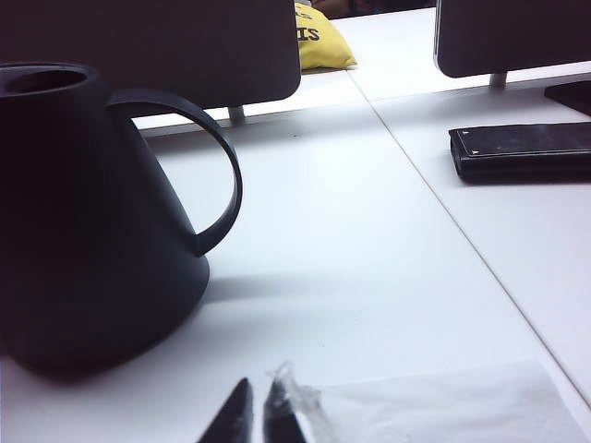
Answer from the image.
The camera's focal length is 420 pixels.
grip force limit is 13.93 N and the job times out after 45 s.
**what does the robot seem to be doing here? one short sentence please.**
it seems to be handling a thin white tissue or cloth on the table.

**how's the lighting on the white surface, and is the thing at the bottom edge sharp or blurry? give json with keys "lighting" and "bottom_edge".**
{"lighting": "bright", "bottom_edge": "blurry"}

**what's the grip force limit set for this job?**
13.93 N

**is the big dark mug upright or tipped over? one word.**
upright

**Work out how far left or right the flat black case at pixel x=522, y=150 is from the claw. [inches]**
8.7 inches to the right.

